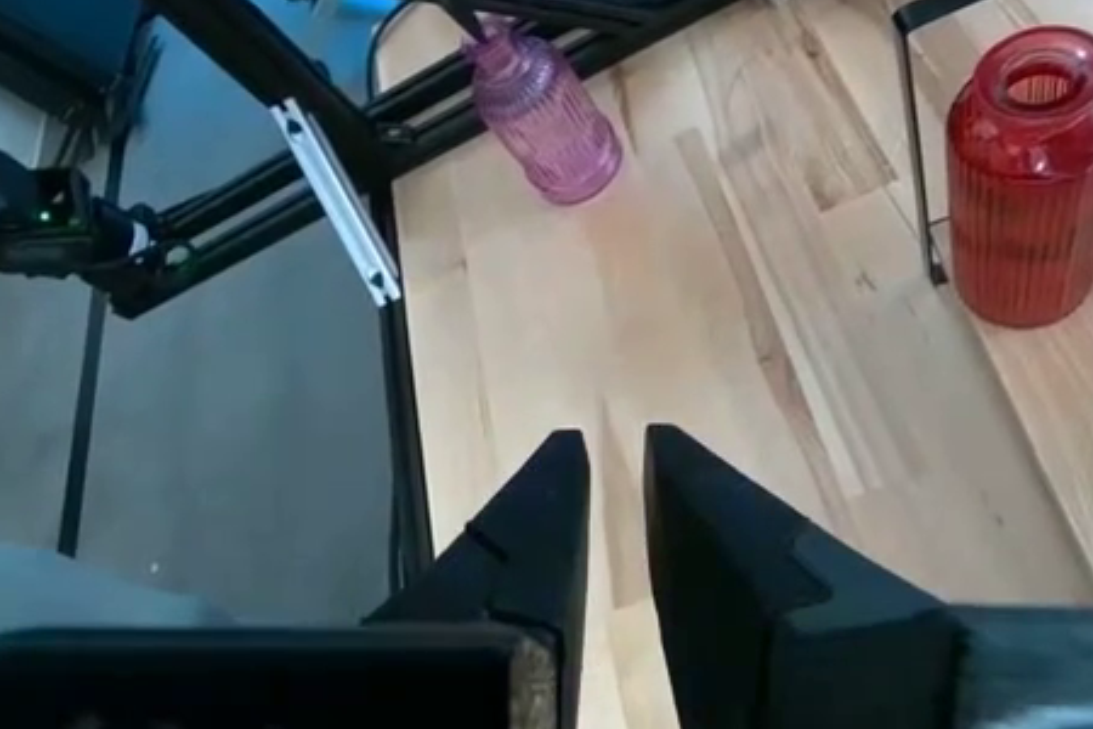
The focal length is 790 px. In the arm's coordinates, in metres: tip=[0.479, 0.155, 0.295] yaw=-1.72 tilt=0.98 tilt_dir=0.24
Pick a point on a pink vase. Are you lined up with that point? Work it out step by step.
Pink vase: at (540, 115)
Spot straight below the gripper: (895, 670)
Error right in the image ≈ -0.121 m
Error up in the image ≈ 0.294 m
Image right, in the arm's axes = (cos(yaw), sin(yaw)) = (cos(-1.72), sin(-1.72)) = (-0.149, -0.989)
Image up, in the arm's axes = (-sin(yaw), cos(yaw)) = (0.989, -0.149)
Move = error right * image right + error up * image up = -0.121 * (-0.149, -0.989) + 0.294 * (0.989, -0.149) = (0.309, 0.076) m
Goal = tip + move = (0.479, 0.155) + (0.309, 0.076) = (0.788, 0.231) m
Distance to move = sqrt(0.309^2 + 0.076^2) = 0.318 m
Lined up (within 0.02 m)? 0.318 >= 0.02, so no
